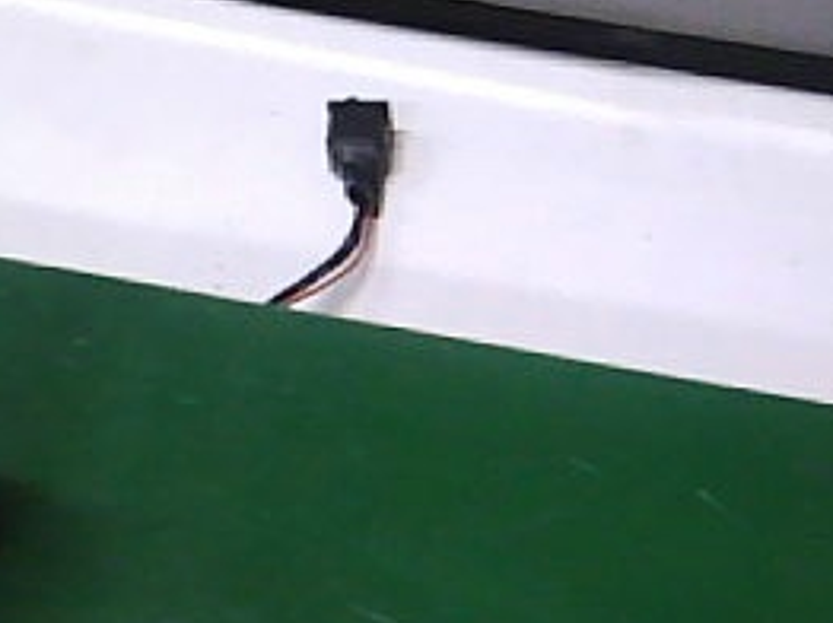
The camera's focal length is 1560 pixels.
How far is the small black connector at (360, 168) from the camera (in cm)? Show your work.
True size ≈ 3.7 cm
Endpoints: (360, 100), (360, 211)
Size in the image = 211 - 100 = 111 px
Depth = focal length · true size / size in the image = 1560 · 3.7 / 111 = 52.0 cm
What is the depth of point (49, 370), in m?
0.40
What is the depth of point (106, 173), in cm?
51.8
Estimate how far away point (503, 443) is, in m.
0.38
